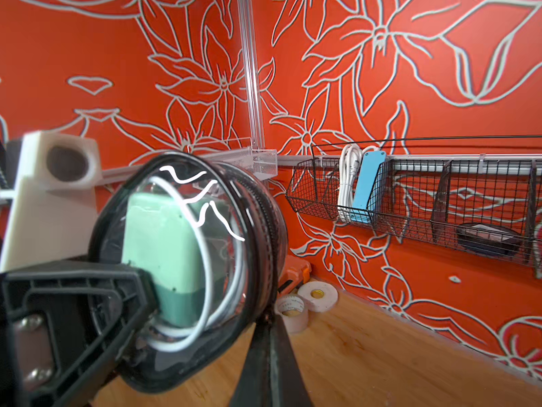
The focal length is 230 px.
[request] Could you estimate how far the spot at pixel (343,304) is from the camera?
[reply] About 686 mm.
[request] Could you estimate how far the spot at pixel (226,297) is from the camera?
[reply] About 85 mm.
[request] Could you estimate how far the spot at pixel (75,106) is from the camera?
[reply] About 510 mm.
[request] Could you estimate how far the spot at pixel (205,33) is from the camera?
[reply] About 701 mm.
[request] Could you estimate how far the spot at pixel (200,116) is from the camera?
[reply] About 727 mm.
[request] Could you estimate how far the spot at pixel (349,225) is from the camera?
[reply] About 709 mm.
